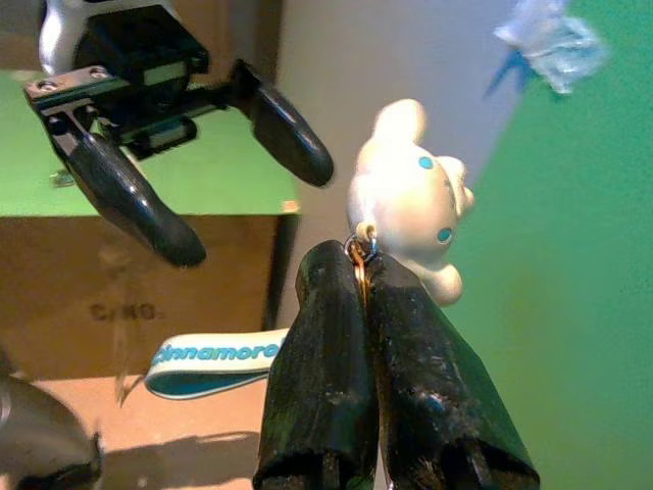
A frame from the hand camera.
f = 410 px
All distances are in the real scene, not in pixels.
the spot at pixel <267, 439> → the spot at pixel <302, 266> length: 1.8 inches
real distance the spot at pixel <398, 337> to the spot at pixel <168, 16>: 6.8 inches
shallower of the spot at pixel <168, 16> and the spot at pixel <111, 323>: The spot at pixel <168, 16>
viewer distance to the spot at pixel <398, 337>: 2.6 inches
